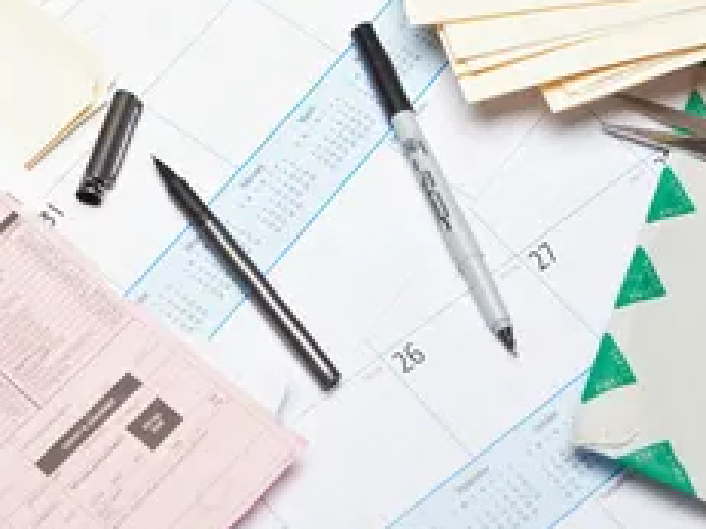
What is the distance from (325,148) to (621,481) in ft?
0.72

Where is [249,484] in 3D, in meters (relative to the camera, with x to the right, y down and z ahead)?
(-0.05, 0.10, 0.70)

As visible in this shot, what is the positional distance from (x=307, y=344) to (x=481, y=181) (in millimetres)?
130

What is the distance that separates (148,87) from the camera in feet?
2.59

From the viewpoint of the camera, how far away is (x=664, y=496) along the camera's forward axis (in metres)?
0.73

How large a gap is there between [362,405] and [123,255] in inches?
5.5

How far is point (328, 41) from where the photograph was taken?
808 millimetres

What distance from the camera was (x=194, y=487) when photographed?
2.30 ft

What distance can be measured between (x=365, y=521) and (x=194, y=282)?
14 centimetres

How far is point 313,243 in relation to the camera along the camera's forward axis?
2.50 feet

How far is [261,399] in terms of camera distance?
0.72m

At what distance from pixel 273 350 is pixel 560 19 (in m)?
0.22

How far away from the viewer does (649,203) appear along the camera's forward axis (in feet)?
2.57

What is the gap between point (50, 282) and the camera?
2.40 feet

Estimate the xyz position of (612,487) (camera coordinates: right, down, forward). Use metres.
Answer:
(0.12, 0.10, 0.73)

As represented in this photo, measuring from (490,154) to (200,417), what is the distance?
208 millimetres

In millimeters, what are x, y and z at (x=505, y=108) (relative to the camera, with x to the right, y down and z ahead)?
(79, -82, 804)

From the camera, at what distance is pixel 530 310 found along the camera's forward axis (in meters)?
0.76
